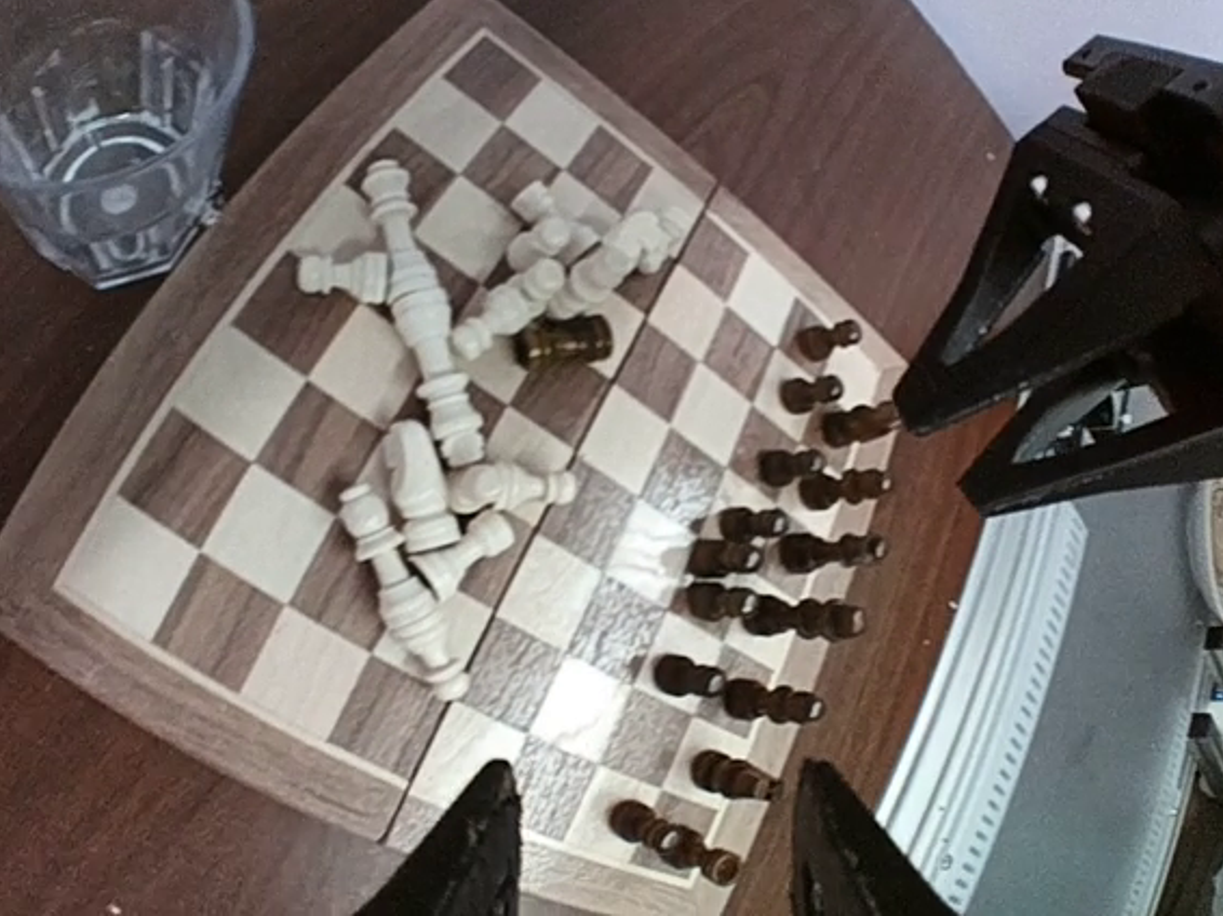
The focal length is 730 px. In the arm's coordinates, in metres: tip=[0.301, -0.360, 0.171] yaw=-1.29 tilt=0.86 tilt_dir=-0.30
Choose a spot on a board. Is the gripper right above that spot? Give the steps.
Board: pixel (204, 597)
Going straight down, the gripper lands at: (417, 689)
Offset right in the picture ≈ -0.066 m
Offset up in the picture ≈ 0.023 m
Picture right, in the arm's axes = (cos(yaw), sin(yaw)) = (cos(-1.29), sin(-1.29)) = (0.277, -0.961)
Picture up, in the arm's axes = (-sin(yaw), cos(yaw)) = (0.961, 0.277)
Move = offset right × picture right + offset up × picture up = -0.066 × (0.277, -0.961) + 0.023 × (0.961, 0.277) = (0.004, 0.070) m
Target = tip + move = (0.301, -0.360) + (0.004, 0.070) = (0.305, -0.290) m
Distance to move = √(0.004² + 0.070²) = 0.070 m
Lined up (within 0.02 m)? 0.070 ≥ 0.02, so no
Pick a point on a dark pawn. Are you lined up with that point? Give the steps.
Dark pawn: pixel (817, 342)
Going straight down, the gripper lands at: (417, 689)
Offset right in the picture ≈ 0.162 m
Offset up in the picture ≈ 0.143 m
Picture right, in the arm's axes = (cos(yaw), sin(yaw)) = (cos(-1.29), sin(-1.29)) = (0.277, -0.961)
Picture up, in the arm's axes = (-sin(yaw), cos(yaw)) = (0.961, 0.277)
Move = offset right × picture right + offset up × picture up = 0.162 × (0.277, -0.961) + 0.143 × (0.961, 0.277) = (0.182, -0.116) m
Target = tip + move = (0.301, -0.360) + (0.182, -0.116) = (0.483, -0.476) m
Distance to move = √(0.182² + (-0.116)²) = 0.216 m
Lined up (within 0.02 m)? 0.216 ≥ 0.02, so no
